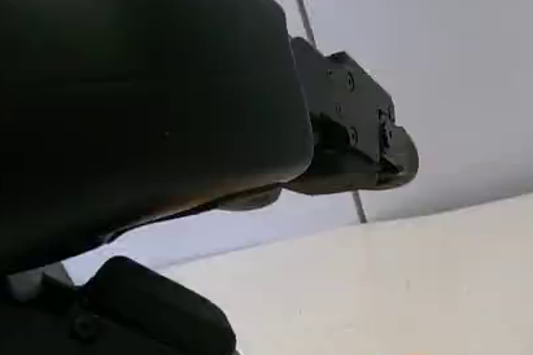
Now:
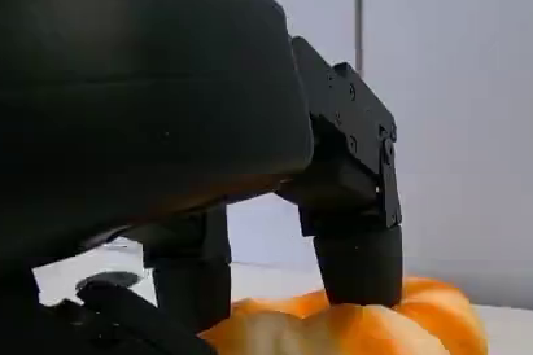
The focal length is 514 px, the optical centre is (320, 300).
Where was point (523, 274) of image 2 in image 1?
[509, 171]
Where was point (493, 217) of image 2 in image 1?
[467, 130]
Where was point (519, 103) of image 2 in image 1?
[458, 26]
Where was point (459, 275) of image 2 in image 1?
[455, 191]
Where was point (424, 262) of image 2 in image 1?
[422, 191]
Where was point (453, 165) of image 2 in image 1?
[419, 98]
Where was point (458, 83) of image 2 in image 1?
[402, 27]
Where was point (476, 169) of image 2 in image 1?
[440, 94]
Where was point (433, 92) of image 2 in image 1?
[383, 42]
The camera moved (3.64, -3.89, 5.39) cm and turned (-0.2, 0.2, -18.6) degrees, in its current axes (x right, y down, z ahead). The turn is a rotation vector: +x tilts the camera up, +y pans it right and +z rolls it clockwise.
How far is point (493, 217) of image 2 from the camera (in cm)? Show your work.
In image 1: (467, 130)
Lens distortion: small
With the camera's turn undone = (467, 130) rotated by (0.2, -0.2, 18.6) degrees = (512, 184)
Shift in y = 184 − 217 = -33 px
Pixels from centre = 184 − 300 = -116 px
Depth = (focal length × move down − pixels from centre × move ahead) / shift = (514 × (-3.89) − (-116) × 5.39) / (-33) = (-1999.46 − (-625.24)) / (-33) = -1374.22 / (-33) = 41.6 cm
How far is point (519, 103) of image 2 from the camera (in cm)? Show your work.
In image 1: (458, 26)
Lens distortion: too large to triangulate
Depth by eye ≈ 36.5 cm
